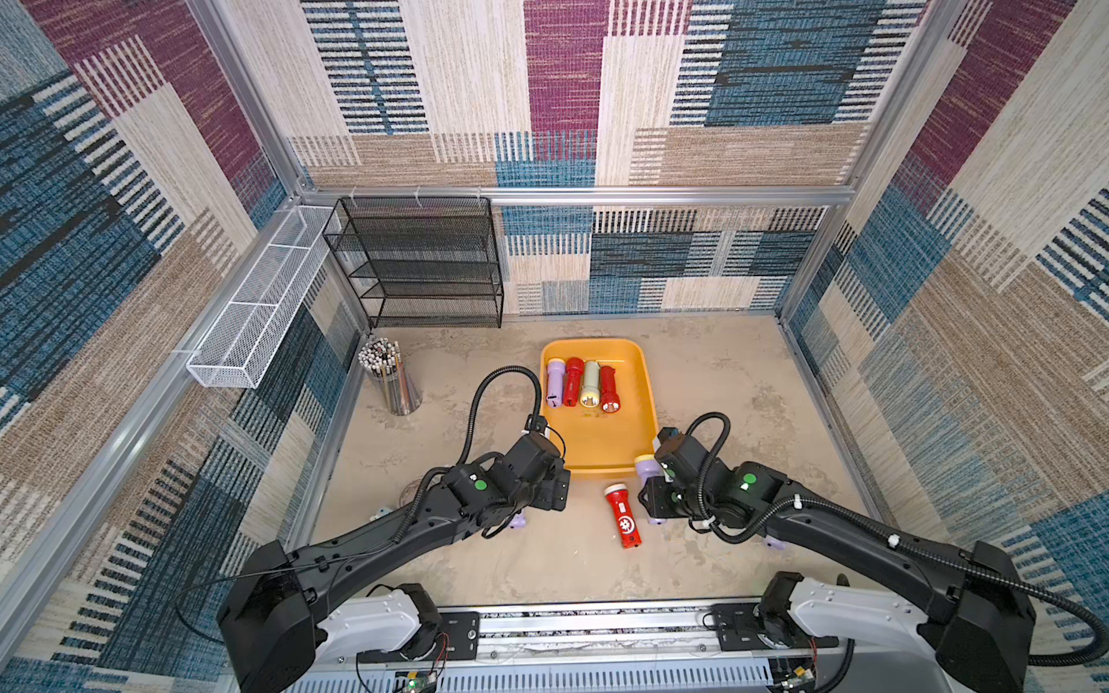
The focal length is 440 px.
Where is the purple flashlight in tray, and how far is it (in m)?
(556, 396), 1.013 m
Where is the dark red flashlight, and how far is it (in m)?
(575, 367), 1.071 m
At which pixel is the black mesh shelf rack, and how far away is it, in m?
(414, 263), 1.114 m
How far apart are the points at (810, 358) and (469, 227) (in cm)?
93.6
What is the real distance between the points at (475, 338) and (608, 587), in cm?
68.4
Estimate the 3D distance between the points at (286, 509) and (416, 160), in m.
0.767
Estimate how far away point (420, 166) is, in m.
0.920
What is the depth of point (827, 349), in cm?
108.4
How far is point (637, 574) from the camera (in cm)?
81.3
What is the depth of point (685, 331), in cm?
119.8
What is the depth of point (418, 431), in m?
1.029
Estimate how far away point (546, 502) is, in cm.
71.2
